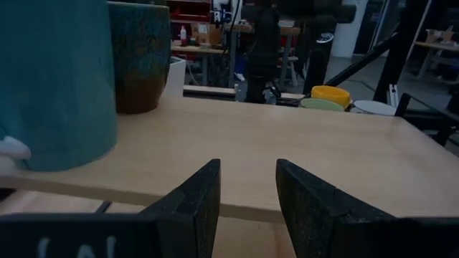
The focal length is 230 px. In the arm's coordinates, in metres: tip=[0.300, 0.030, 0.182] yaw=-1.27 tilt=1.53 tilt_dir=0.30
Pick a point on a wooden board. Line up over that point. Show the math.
Wooden board: pixel (366, 151)
Where the gripper would land: (245, 240)
Offset right in the image ≈ 0.122 m
Offset up in the image ≈ 0.106 m
Image right, in the arm's axes = (cos(yaw), sin(yaw)) = (cos(-1.27), sin(-1.27)) = (0.296, -0.955)
Image up, in the arm's axes = (-sin(yaw), cos(yaw)) = (0.955, 0.296)
Move = offset right × image right + offset up × image up = 0.122 × (0.296, -0.955) + 0.106 × (0.955, 0.296) = (0.137, -0.085) m
New position = tip + move = (0.300, 0.030) + (0.137, -0.085) = (0.437, -0.055) m
Length of the move = √(0.137² + (-0.085)²) = 0.161 m
Lined up before the move (within 0.02 m)? 0.161 ≥ 0.02, so no
